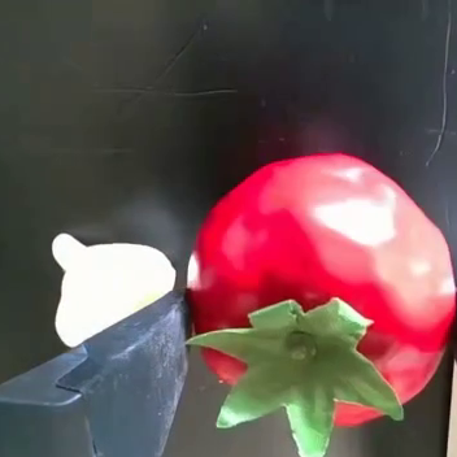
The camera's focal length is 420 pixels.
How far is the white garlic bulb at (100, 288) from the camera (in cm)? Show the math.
Actual size ≈ 3.4 cm
Endpoints: (61, 290), (173, 286)
Size in pixels = √((173 − 61)² + (290 − 286)²) = 112 px
Depth = focal length × actual size ÷ size in pixels = 420 × 3.4 ÷ 112 = 12.8 cm
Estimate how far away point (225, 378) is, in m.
0.10
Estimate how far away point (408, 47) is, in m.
0.13
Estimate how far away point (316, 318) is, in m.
0.09
